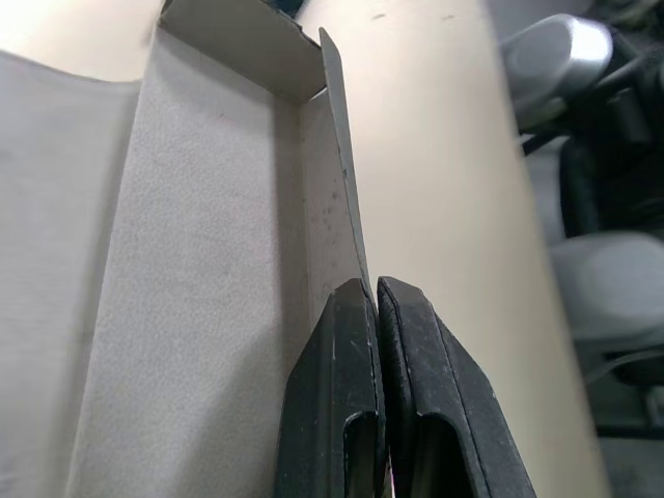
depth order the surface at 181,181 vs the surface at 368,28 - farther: the surface at 368,28
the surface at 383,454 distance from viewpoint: 63 mm
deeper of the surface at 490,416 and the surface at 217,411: the surface at 217,411
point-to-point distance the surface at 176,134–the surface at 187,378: 80 mm
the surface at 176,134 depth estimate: 134 mm
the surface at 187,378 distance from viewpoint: 95 mm
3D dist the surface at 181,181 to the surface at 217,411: 69 mm
